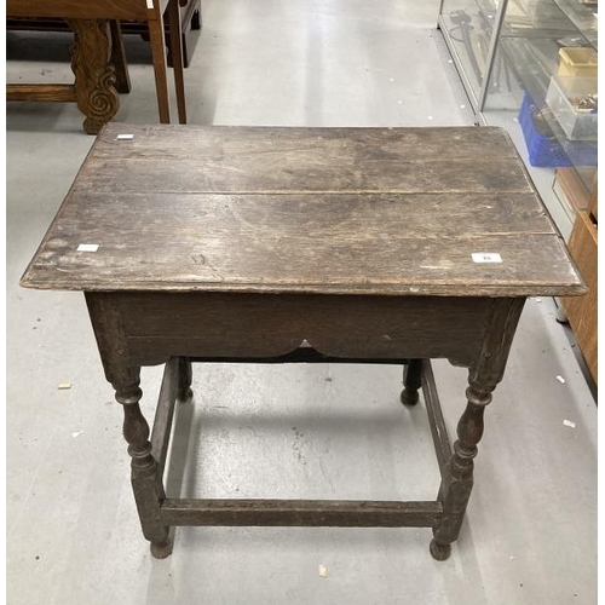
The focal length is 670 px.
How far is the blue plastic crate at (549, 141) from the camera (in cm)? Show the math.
Edges: (519, 111), (596, 166)
Actual size ≈ 37.5 cm
Size in pixels = √((596 - 519)² + (166 - 111)²) = 95 px
Distance = focal length · actual size / size in pixels = 670 · 37.5 / 95 = 264.5 cm
